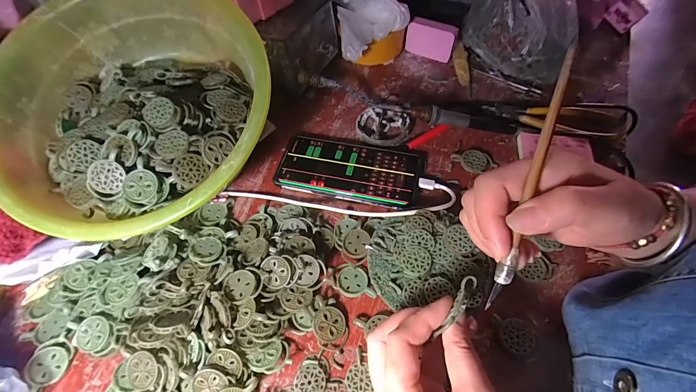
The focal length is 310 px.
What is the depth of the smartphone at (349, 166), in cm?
37.2
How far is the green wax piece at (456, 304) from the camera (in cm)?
21.3
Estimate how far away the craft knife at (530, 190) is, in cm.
18.6
